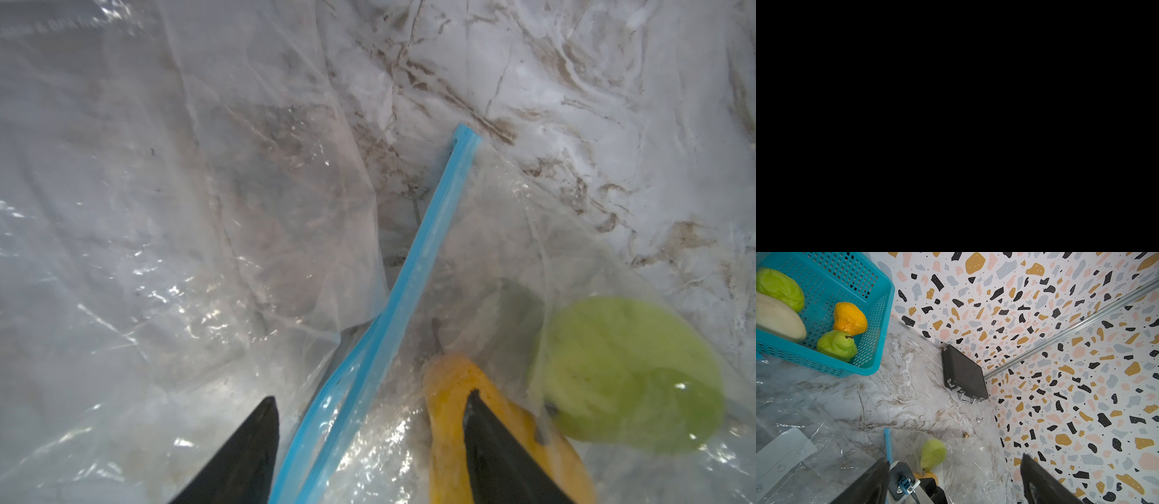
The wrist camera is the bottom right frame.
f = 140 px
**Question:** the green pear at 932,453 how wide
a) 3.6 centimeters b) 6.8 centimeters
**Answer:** b)

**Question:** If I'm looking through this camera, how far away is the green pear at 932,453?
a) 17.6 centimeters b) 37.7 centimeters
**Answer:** b)

